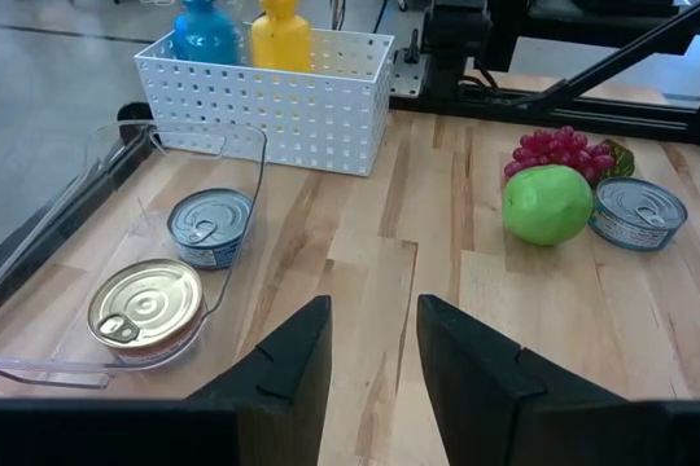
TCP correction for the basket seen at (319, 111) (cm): left 3.4, then up 2.7
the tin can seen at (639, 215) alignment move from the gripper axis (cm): right 29.6, then down 6.9
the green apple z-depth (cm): 39.1
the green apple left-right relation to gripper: right
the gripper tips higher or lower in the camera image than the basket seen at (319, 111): lower
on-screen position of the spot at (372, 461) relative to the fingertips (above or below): below
